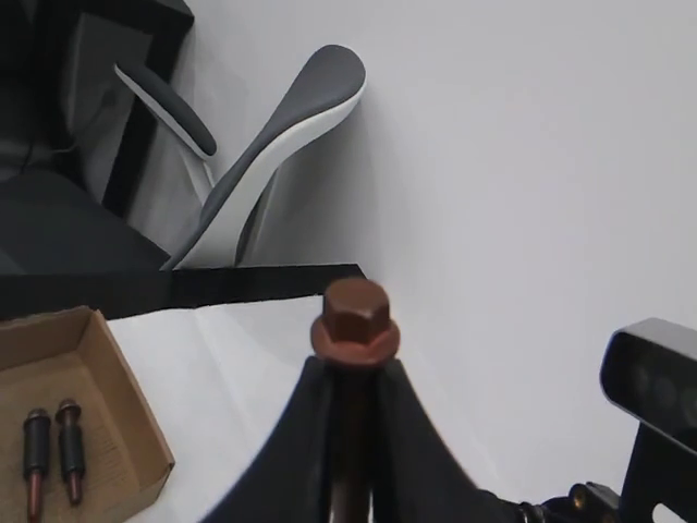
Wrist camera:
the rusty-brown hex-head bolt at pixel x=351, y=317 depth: 10 cm
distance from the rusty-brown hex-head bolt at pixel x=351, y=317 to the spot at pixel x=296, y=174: 68 cm
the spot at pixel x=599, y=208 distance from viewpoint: 48 cm
